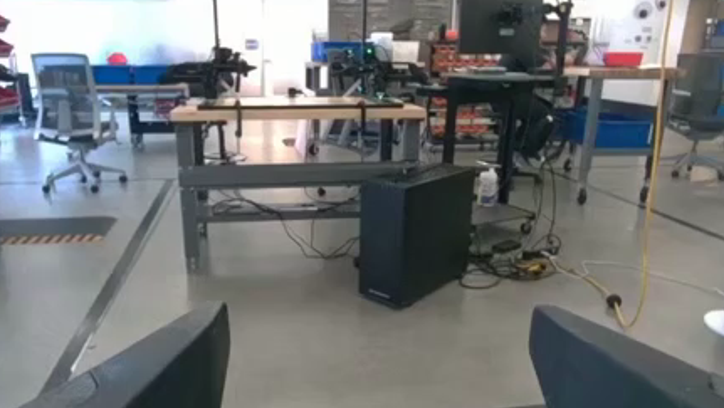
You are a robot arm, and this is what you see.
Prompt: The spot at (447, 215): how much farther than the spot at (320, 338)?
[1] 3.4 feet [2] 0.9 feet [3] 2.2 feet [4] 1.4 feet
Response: 4

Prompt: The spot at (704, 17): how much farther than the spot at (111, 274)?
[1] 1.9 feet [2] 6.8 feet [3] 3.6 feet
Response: 2

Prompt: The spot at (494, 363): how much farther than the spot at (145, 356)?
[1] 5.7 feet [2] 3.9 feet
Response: 1

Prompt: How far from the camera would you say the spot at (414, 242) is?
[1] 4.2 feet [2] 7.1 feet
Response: 2

